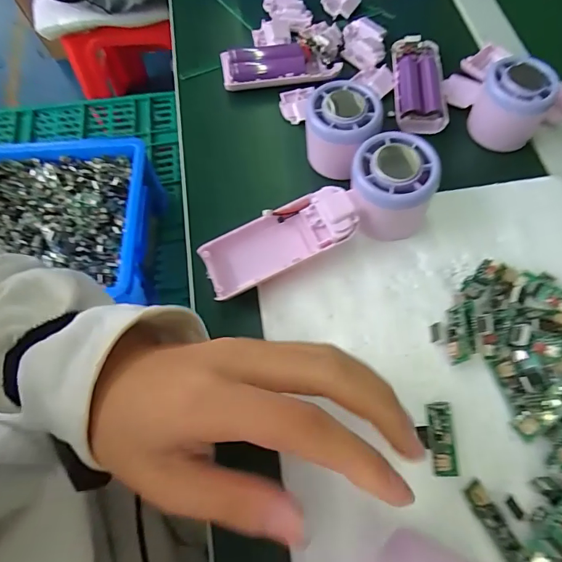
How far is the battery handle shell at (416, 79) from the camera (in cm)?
37.6
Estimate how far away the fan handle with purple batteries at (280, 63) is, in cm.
38.0
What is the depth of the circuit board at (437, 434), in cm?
24.3
